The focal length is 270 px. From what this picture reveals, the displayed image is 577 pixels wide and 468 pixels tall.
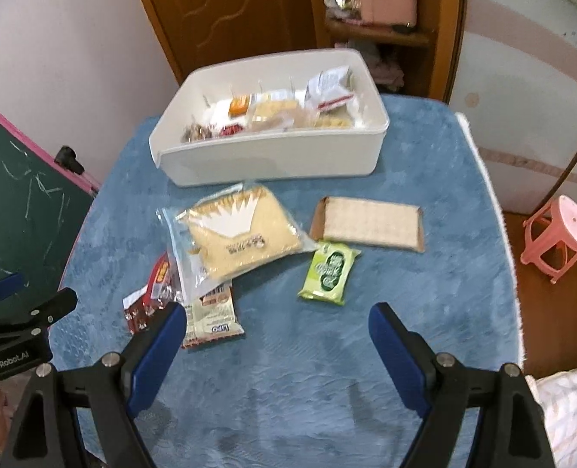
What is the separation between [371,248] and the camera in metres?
0.280

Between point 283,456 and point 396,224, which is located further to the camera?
point 396,224

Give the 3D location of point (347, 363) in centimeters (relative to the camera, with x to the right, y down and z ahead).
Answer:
(5.7, 12.2, 22.5)

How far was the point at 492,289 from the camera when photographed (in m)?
0.231

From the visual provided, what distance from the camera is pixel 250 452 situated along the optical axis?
0.619ft

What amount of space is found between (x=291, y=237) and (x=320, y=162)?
0.105 meters

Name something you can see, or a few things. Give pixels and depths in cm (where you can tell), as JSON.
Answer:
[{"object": "brown cracker slab", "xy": [369, 222], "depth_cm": 28.3}, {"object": "pink box", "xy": [388, 1]}, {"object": "green packet", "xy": [328, 272], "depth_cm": 25.8}, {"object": "white bin", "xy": [271, 161], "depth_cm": 31.2}, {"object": "dark red packet", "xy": [139, 311], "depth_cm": 27.1}, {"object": "orange-and-white packet", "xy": [212, 317], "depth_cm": 25.1}]

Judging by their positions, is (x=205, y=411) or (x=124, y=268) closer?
(x=205, y=411)

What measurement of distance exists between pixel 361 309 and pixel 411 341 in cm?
17.0

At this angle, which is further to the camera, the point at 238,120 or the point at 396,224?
the point at 238,120

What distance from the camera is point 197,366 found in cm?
24.0

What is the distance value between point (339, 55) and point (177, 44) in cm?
123.8

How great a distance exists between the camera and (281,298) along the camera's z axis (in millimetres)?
267

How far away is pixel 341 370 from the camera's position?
0.730 feet

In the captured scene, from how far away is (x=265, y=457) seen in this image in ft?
0.606

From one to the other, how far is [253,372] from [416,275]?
0.196 meters

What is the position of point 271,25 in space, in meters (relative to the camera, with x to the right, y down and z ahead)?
(-0.069, -1.018, 0.990)

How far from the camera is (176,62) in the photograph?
1185 millimetres
